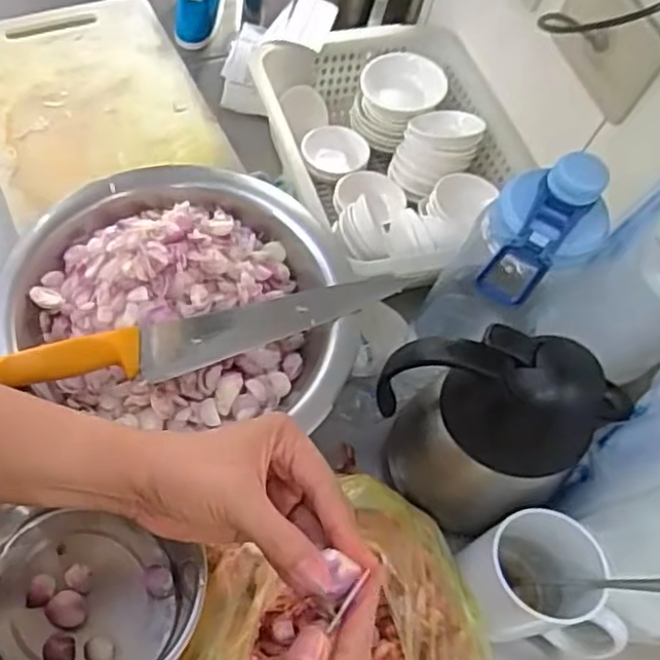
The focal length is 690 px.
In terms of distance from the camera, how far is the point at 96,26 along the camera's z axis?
87.6 cm

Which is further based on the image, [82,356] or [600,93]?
[600,93]

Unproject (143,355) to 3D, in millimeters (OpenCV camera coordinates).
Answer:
(-156, 22, 547)

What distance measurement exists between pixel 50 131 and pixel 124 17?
0.22 m

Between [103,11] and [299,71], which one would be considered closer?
[299,71]

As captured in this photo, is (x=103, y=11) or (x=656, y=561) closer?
(x=656, y=561)

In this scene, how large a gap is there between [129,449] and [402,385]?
0.37m

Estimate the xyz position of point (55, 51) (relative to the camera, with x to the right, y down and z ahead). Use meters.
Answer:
(-0.343, -0.339, 0.842)

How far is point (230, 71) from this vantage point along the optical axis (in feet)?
2.69

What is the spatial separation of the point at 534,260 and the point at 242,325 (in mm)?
217

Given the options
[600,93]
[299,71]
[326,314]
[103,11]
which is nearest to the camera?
[326,314]

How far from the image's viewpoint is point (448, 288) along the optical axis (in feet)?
2.29

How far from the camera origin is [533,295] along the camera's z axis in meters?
0.56

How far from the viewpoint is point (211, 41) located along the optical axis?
2.953 ft

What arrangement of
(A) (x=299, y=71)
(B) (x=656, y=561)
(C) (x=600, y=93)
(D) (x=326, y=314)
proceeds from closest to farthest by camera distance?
(B) (x=656, y=561)
(D) (x=326, y=314)
(C) (x=600, y=93)
(A) (x=299, y=71)

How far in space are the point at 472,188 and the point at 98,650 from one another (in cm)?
55.5

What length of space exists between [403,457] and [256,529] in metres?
0.30

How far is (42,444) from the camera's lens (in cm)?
35.3

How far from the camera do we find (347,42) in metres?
0.81

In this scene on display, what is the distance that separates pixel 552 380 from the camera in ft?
1.66

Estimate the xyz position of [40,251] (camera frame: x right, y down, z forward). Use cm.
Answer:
(-26.7, -7.1, 60.1)

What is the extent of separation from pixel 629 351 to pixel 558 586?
0.19 m

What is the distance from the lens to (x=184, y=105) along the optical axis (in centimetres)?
83.4
